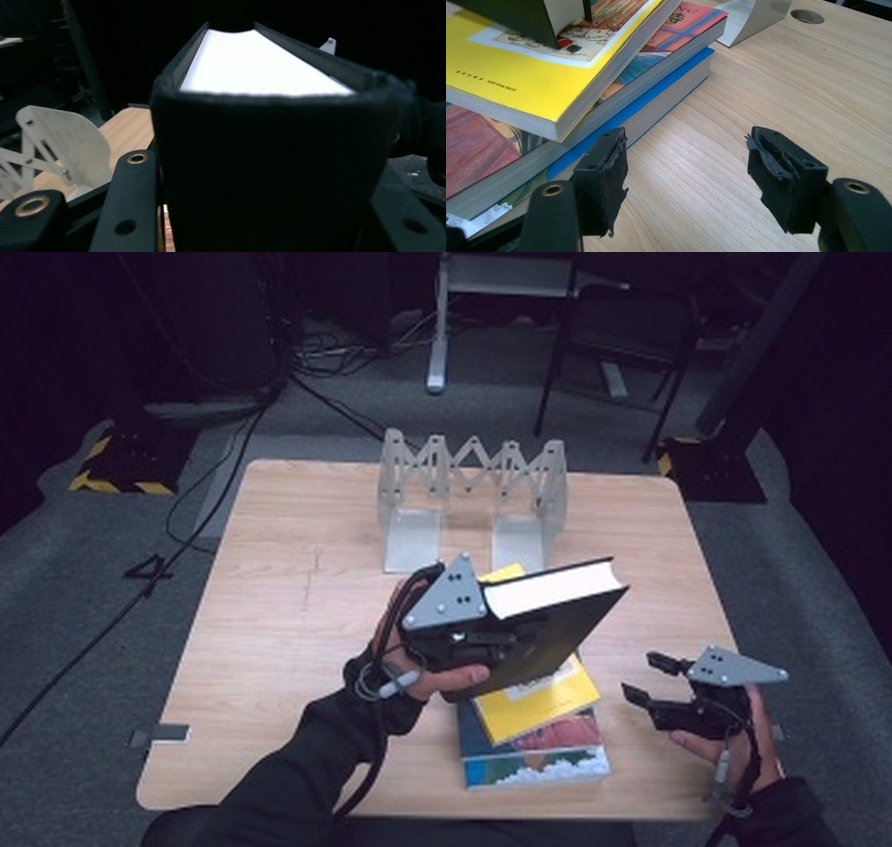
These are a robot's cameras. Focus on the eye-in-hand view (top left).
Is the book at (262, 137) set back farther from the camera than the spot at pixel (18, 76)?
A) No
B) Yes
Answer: A) No
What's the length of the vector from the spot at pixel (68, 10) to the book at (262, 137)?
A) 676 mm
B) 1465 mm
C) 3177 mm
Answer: B) 1465 mm
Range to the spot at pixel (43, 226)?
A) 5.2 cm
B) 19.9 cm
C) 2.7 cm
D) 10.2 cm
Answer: A) 5.2 cm
